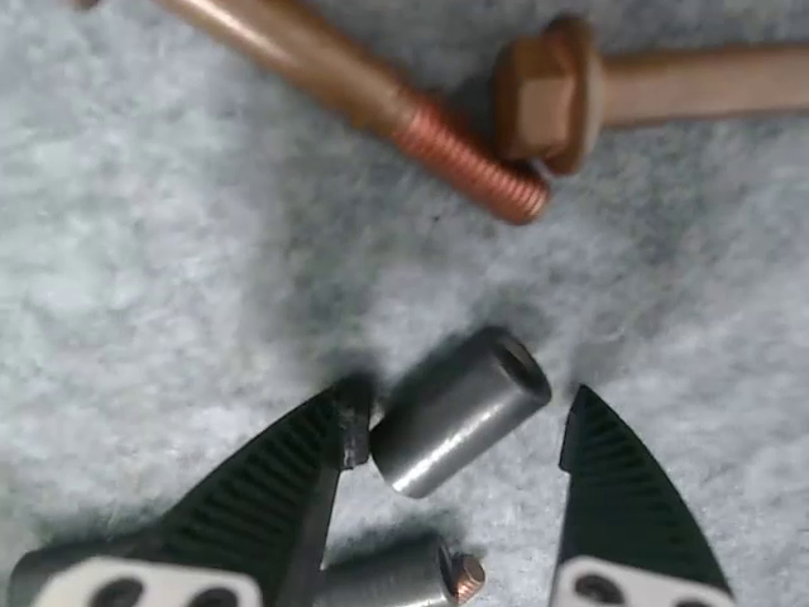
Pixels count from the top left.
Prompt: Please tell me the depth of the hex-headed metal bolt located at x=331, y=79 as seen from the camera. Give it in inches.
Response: 3.0 in.

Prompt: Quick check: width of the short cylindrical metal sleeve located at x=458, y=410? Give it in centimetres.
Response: 2.1 cm wide.

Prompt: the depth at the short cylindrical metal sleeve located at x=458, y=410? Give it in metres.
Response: Roughly 0.105 m from the viewpoint.

